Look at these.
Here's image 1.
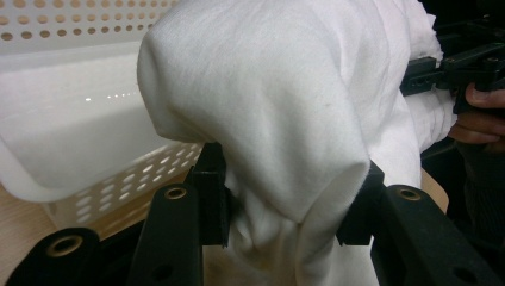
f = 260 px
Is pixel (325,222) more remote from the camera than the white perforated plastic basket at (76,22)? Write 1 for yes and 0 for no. 0
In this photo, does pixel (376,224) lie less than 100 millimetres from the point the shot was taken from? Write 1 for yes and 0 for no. 1
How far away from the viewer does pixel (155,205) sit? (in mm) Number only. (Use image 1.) 67
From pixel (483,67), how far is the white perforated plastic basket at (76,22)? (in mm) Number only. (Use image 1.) 367
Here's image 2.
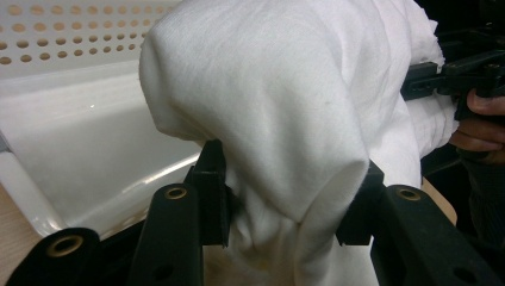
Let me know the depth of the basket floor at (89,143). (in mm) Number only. 240
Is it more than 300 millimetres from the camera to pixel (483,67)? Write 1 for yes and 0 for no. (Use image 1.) 0
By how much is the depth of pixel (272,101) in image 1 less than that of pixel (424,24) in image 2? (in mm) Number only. 103
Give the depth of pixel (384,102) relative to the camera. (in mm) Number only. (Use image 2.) 114
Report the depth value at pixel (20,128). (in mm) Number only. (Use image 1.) 216
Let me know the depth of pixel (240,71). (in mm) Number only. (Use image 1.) 75
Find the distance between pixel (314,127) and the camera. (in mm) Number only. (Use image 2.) 70
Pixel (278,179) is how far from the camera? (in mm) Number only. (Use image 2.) 76
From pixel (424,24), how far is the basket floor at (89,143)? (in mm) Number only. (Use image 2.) 291
